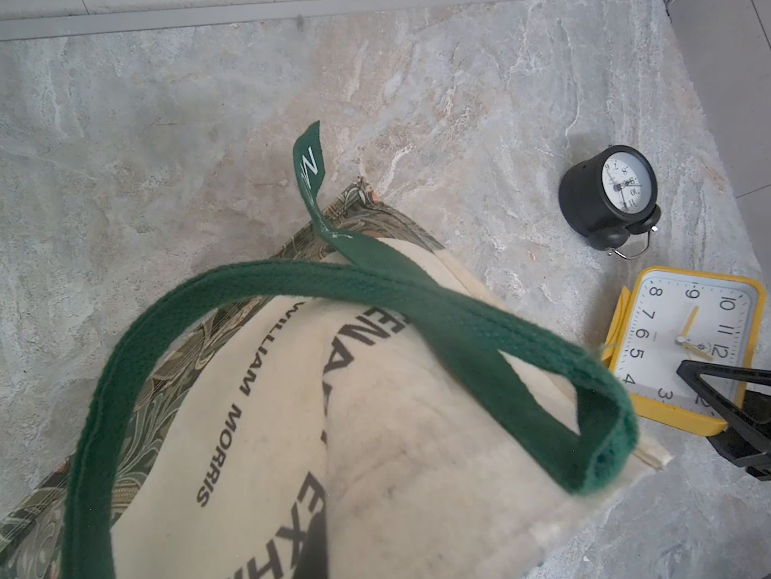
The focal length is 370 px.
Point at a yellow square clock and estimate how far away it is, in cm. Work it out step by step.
Pixel: (688, 315)
Edges: (656, 420), (703, 272)
Size in the image = sqrt((703 - 656)^2 + (420 - 272)^2) = 155 px
Actual size ≈ 15.9 cm
Depth = focal length * actual size / size in the image = 370 * 15.9 / 155 = 38.0 cm
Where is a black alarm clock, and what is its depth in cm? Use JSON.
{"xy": [608, 189], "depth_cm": 39.1}
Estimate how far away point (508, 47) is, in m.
0.443
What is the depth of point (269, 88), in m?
0.368
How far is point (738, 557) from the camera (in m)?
0.417
